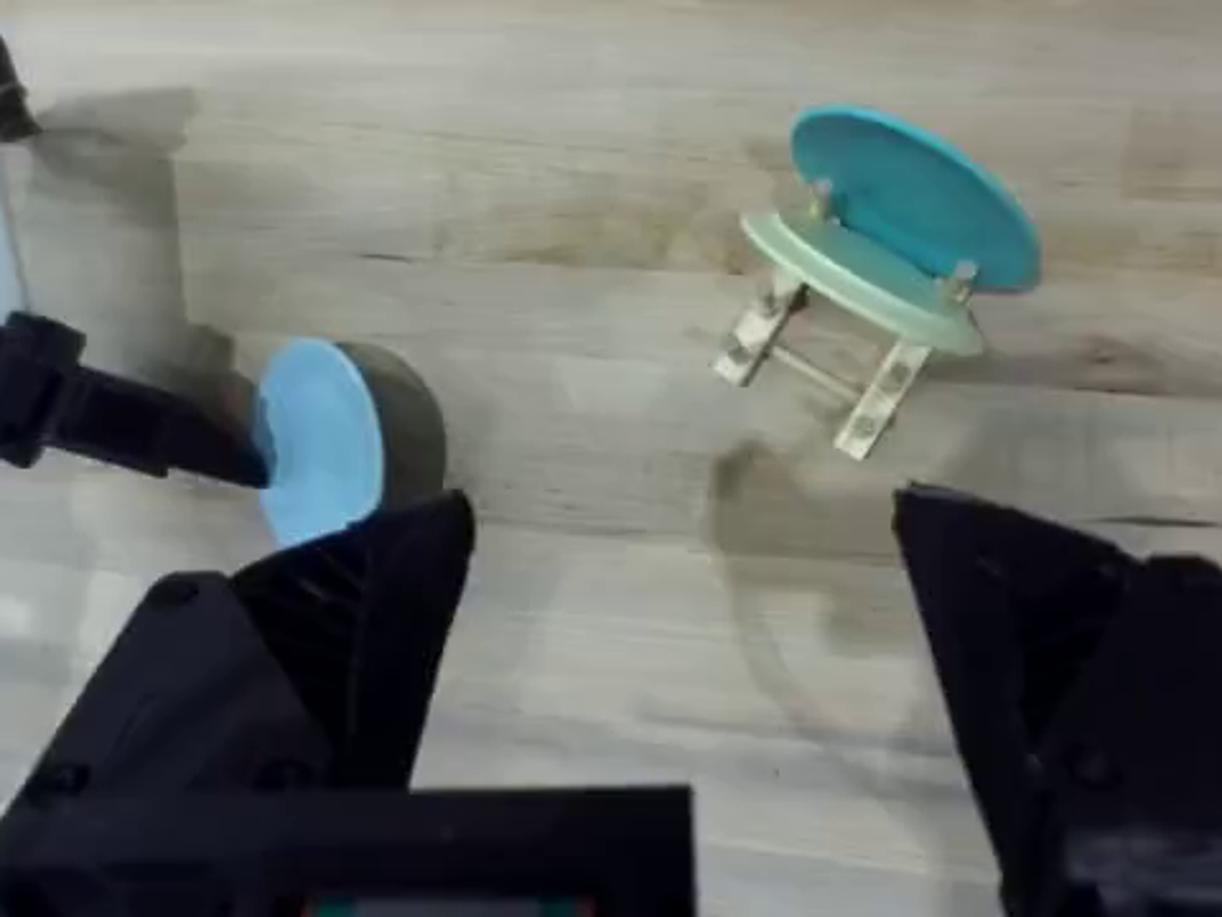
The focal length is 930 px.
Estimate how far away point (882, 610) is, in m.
0.451
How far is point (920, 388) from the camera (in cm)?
44.8
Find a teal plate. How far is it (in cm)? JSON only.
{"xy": [917, 199], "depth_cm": 36.9}
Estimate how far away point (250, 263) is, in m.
0.504
